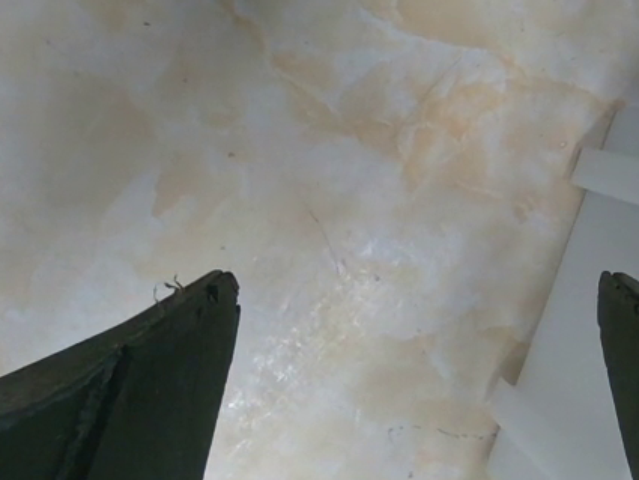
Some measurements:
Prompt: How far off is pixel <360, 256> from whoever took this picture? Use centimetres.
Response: about 21.5 centimetres

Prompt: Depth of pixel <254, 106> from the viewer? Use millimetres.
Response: about 194 millimetres

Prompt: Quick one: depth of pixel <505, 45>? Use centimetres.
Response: about 20.7 centimetres

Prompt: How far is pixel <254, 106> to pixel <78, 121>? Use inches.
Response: about 1.9 inches

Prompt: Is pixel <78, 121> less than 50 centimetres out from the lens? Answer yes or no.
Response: yes

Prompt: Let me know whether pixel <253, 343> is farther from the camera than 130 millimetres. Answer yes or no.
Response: yes

